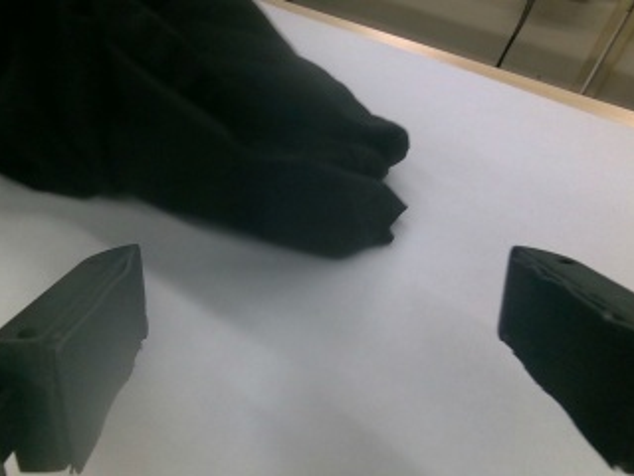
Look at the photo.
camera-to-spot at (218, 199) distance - 17.7 cm.
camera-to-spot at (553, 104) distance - 35.4 cm.
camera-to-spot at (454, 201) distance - 23.6 cm.
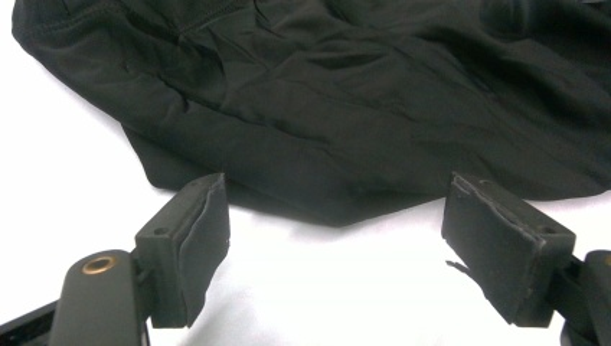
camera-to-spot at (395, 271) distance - 12.5 cm.
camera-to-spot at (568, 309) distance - 6.4 cm.
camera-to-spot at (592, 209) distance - 16.3 cm.
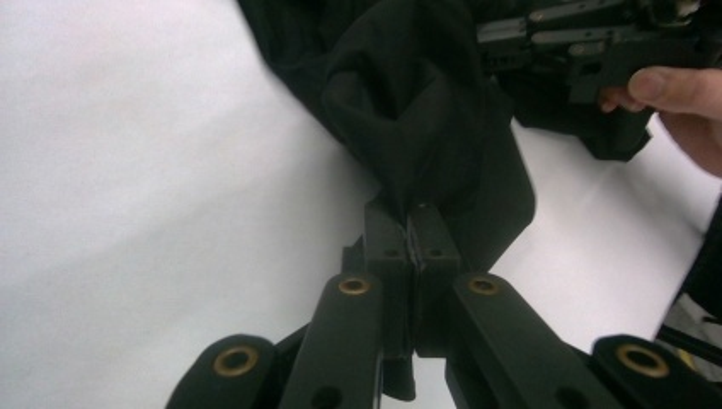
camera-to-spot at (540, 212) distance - 22.7 cm.
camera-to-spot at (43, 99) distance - 12.7 cm.
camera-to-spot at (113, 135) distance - 13.2 cm.
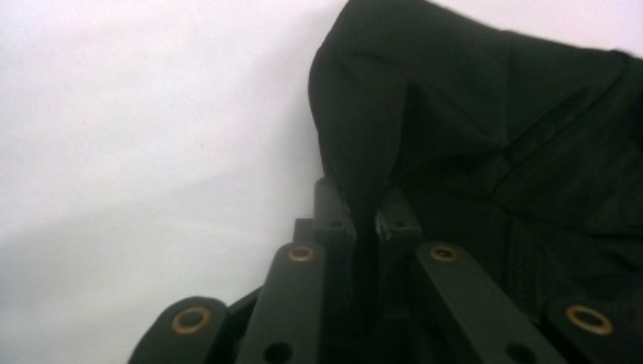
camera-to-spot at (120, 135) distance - 11.7 cm.
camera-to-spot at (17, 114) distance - 11.2 cm.
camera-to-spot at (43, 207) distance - 10.5 cm.
